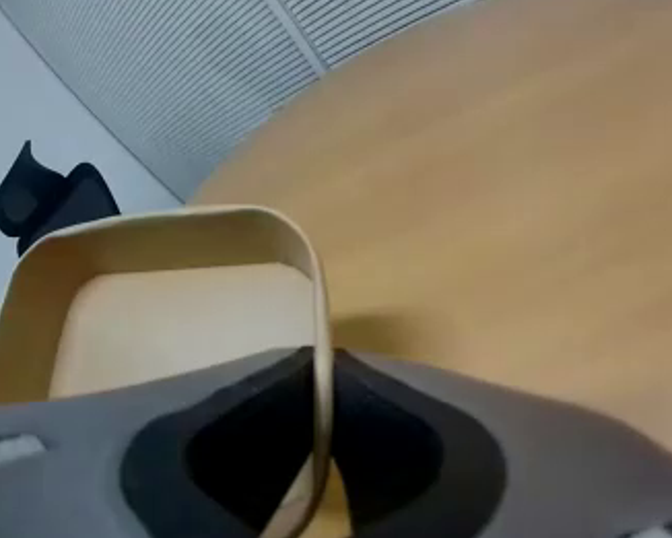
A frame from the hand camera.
Which of the two, the surface at [147, 124] or the surface at [497, 147], is further from the camera?
Checking the surface at [147, 124] against the surface at [497, 147], the farther from the camera turns out to be the surface at [147, 124].

Check the photo: how much farther is the surface at [149, 141] than the surface at [444, 254]?
The additional distance from the camera to the surface at [149, 141], beyond the surface at [444, 254], is 103.6 cm.

I need the actual distance from the surface at [497, 147] to the surface at [248, 85], not the on-screen one.
A straight line from the surface at [497, 147] to the surface at [248, 85] would be 100.7 cm long.

Is it more than 200 cm from the camera to the surface at [248, 85]? Reply YES or NO.
NO

Looking at this photo, what's the depth of the surface at [141, 139]?
The depth at the surface at [141, 139] is 128.3 cm.

How far off is the surface at [221, 130] from whoever took this picture?
From the lens, the surface at [221, 130] is about 116.8 cm away.

